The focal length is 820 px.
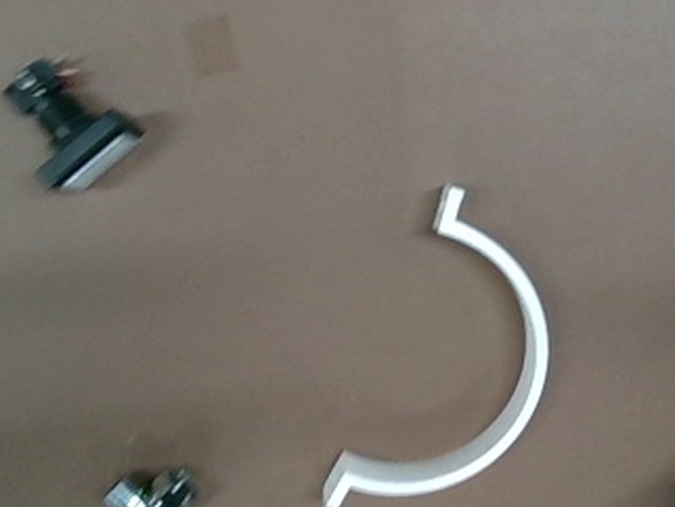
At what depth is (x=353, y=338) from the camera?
0.468 metres

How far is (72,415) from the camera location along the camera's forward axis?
47.1 cm

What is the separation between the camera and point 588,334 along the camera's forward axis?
1.545 ft

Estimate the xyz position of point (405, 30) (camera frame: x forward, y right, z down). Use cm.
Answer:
(44.4, 3.8, -12.2)

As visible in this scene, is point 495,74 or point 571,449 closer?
point 495,74

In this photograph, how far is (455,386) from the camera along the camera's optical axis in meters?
0.474

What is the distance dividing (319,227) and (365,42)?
10.4 cm

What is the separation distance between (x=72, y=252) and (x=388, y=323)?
0.178m

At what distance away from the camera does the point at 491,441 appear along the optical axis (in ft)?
1.528

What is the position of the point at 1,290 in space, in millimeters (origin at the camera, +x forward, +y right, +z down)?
(460, -181, 20)

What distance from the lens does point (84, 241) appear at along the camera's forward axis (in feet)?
1.500

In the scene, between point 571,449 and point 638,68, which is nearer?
point 638,68

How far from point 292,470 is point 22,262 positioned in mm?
190

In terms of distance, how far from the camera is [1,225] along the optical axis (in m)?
0.455

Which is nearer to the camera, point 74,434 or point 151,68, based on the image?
point 151,68

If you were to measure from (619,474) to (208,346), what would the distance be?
26.0cm

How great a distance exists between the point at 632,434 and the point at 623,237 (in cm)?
12.3

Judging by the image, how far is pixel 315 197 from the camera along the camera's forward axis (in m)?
0.456

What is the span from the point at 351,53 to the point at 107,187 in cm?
15.0

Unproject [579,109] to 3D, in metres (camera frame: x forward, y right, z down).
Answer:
(0.452, 0.138, -0.082)

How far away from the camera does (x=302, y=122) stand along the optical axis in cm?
45.0
